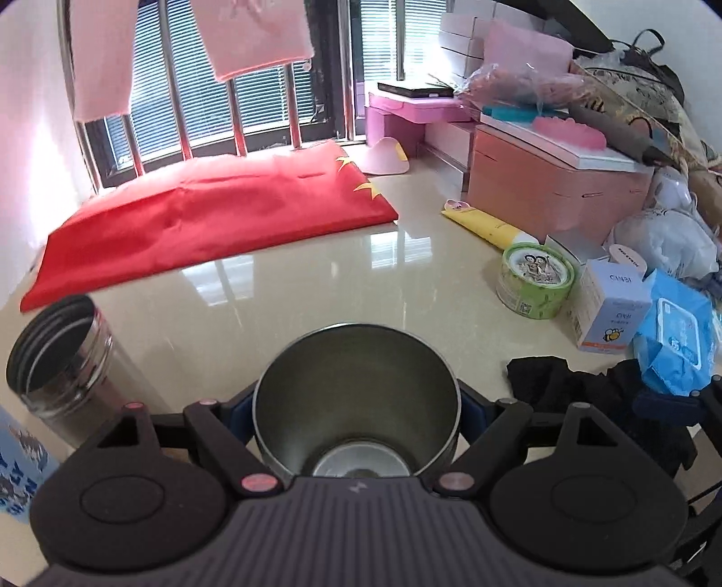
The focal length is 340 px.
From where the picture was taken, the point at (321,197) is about 49.8 cm away.
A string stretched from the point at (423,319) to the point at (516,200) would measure 20.1 cm.
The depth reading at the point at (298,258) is 38.6 cm.
